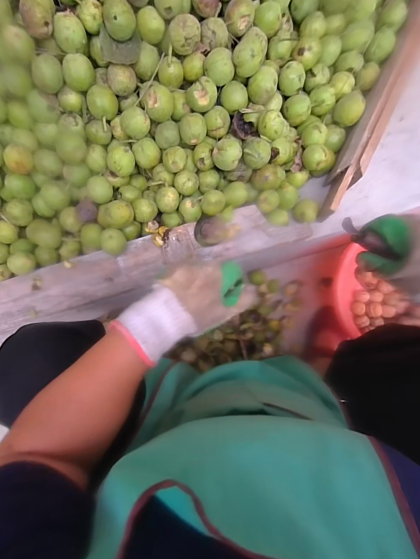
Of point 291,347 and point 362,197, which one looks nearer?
point 362,197

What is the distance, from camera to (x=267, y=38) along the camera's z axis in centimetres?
50.6

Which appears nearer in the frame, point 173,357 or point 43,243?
point 43,243

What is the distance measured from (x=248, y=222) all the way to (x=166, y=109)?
0.225 metres

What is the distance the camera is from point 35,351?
334 millimetres

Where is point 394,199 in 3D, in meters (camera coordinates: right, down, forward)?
(0.366, -0.157, 0.595)

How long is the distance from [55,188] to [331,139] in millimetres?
503

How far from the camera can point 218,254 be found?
509 mm

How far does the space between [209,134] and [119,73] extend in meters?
0.166

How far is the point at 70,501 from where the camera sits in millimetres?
192

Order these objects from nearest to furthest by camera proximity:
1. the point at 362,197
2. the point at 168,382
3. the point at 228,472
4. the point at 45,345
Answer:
1. the point at 228,472
2. the point at 45,345
3. the point at 168,382
4. the point at 362,197

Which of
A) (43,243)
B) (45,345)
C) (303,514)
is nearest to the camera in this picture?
(303,514)

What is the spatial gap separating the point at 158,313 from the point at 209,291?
0.201 feet

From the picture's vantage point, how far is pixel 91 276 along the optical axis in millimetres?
497

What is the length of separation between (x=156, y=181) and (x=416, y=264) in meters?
0.402

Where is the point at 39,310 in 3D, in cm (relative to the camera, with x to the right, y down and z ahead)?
(-31.7, 5.9, 49.8)

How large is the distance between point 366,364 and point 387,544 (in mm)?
430

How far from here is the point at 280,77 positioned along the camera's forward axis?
517mm

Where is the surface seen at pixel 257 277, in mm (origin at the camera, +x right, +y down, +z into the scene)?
(120, -2, 734)

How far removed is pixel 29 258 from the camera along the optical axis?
48.9 cm

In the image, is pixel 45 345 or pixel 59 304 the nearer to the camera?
pixel 45 345

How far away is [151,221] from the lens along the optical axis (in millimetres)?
516

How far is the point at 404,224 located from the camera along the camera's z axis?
31.7 cm
